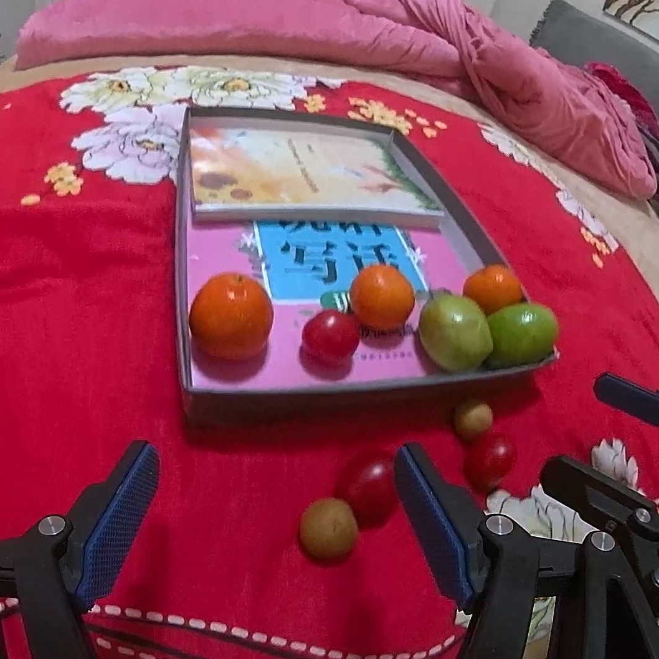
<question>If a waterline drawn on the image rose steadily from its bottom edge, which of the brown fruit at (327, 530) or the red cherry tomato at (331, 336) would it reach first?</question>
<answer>the brown fruit</answer>
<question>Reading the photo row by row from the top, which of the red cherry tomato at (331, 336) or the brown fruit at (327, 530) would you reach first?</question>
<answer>the red cherry tomato</answer>
